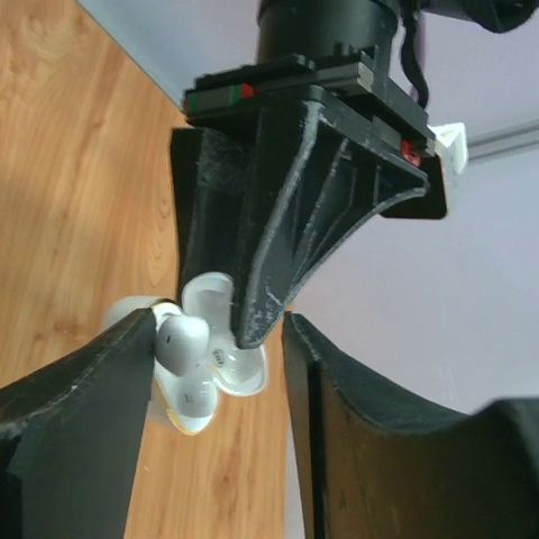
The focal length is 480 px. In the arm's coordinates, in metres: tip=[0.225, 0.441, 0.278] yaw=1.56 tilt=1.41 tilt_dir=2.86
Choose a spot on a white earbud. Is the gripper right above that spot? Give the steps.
White earbud: at (181, 336)
Spot straight below the gripper: (194, 328)
Error right in the picture ≈ -0.005 m
Error up in the picture ≈ -0.004 m
Picture right, in the arm's axes = (cos(yaw), sin(yaw)) = (cos(1.56), sin(1.56)) = (0.011, 1.000)
Picture up, in the arm's axes = (-sin(yaw), cos(yaw)) = (-1.000, 0.011)
Move = error right × picture right + error up × picture up = -0.005 × (0.011, 1.000) + (-0.004) × (-1.000, 0.011) = (0.004, -0.005) m
Target = tip + move = (0.225, 0.441) + (0.004, -0.005) = (0.229, 0.436) m
Distance to move = √(0.004² + (-0.005)²) = 0.006 m
Lined up (within 0.02 m)? 0.006 < 0.02, so yes
